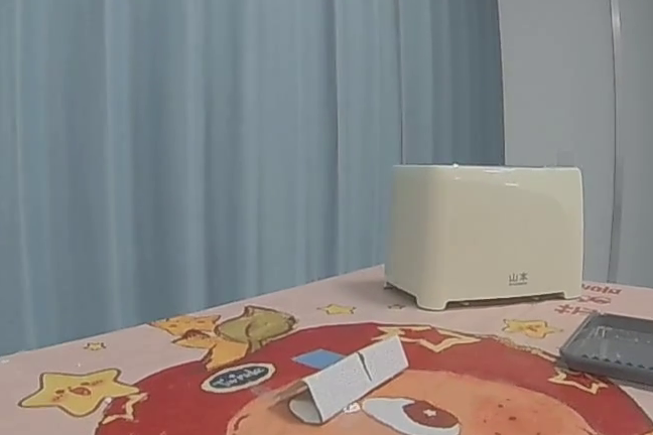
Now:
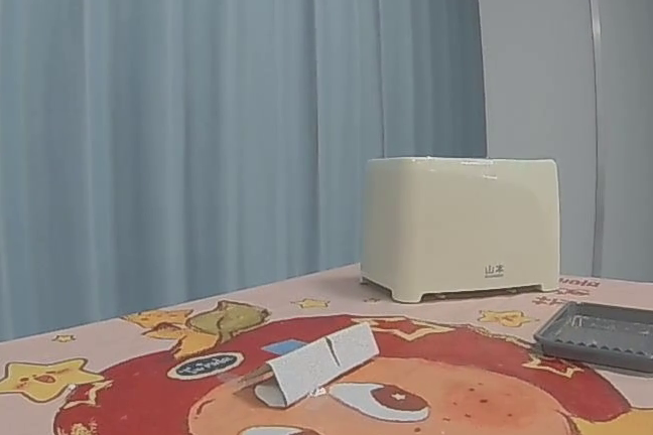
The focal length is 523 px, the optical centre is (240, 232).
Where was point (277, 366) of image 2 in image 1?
[312, 380]
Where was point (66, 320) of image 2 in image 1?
[91, 325]
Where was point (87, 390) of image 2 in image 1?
[123, 403]
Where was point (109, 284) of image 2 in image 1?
[130, 285]
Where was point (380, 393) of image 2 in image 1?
[412, 408]
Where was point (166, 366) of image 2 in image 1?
[199, 377]
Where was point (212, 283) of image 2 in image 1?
[232, 284]
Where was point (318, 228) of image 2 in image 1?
[337, 225]
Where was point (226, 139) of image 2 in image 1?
[246, 136]
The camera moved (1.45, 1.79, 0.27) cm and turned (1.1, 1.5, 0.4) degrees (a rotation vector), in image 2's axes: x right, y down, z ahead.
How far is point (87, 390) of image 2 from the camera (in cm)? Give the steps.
Match in image 1: (123, 403)
Lens distortion: too large to triangulate
Depth by eye ≈ 32.5 cm
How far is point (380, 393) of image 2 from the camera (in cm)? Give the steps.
Match in image 1: (412, 408)
Lens distortion: too large to triangulate
Depth by eye ≈ 31.5 cm
